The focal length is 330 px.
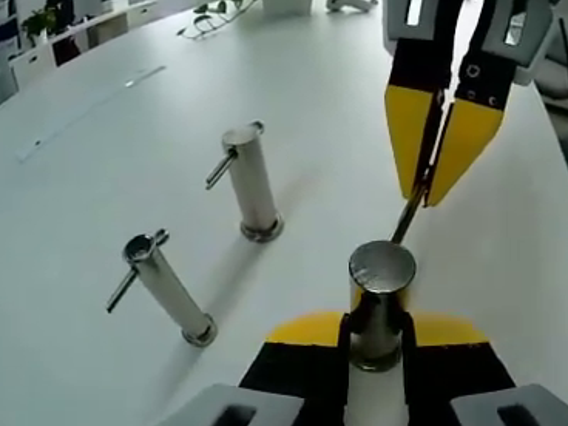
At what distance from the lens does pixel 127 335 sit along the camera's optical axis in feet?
0.507

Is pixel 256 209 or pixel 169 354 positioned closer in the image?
pixel 169 354

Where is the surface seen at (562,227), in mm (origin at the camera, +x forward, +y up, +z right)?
(155, -16, 177)

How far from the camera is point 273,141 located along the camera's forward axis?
0.270 metres

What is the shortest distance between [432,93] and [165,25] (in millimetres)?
1050

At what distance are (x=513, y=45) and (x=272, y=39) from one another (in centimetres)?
53.0

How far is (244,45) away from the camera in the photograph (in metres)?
0.529

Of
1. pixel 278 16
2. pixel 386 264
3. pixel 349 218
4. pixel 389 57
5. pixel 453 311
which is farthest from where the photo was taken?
pixel 278 16

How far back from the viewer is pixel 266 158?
0.834ft

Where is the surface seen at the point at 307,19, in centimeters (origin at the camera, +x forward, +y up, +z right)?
(67.7, 45.4, 3.5)

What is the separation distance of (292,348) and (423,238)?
0.385 ft

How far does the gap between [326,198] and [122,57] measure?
0.670 meters

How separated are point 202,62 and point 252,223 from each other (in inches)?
15.56

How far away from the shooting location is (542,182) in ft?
0.618

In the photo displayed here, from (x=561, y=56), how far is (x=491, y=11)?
69.49 inches

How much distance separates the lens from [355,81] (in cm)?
35.4

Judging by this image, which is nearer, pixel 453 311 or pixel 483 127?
pixel 483 127

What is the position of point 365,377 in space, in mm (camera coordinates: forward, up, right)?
(126, -72, 30)

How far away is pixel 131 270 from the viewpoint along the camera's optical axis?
0.357ft

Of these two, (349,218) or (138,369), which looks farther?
(349,218)

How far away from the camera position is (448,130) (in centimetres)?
11.0

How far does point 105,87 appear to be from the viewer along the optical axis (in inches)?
18.68

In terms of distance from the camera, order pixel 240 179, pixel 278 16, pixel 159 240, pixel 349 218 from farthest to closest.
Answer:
pixel 278 16, pixel 349 218, pixel 240 179, pixel 159 240
